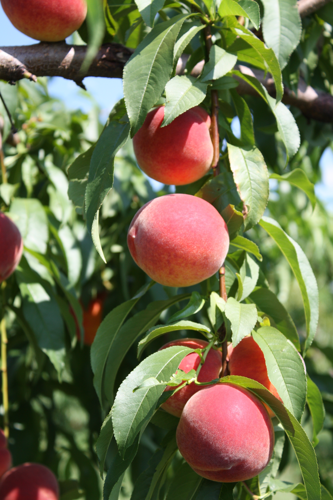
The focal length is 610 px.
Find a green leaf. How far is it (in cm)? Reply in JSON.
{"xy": [103, 170], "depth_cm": 41.2}
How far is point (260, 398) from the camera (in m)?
0.398
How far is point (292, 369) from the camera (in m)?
0.393
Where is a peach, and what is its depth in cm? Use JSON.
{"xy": [178, 240], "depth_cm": 39.8}
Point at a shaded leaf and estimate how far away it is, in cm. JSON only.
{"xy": [299, 275], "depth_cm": 47.4}
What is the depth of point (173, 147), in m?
0.433
